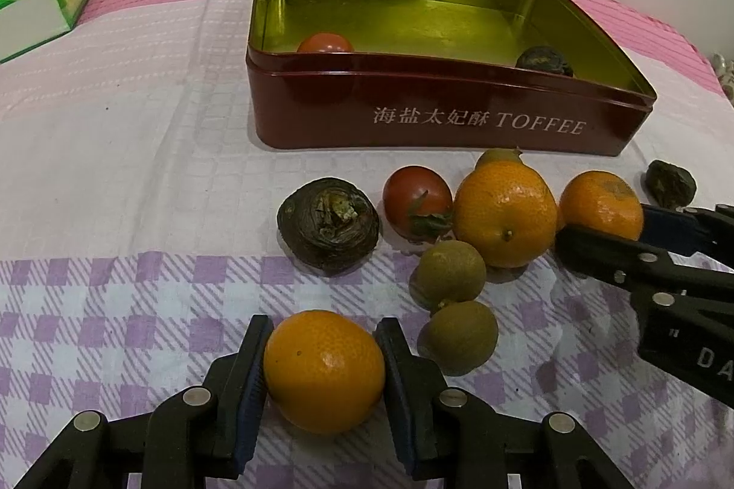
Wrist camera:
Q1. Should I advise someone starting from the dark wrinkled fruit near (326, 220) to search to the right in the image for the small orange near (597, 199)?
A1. yes

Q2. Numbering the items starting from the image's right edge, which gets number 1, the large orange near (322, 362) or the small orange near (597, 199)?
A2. the small orange

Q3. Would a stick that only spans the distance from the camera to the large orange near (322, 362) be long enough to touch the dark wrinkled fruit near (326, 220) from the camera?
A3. no

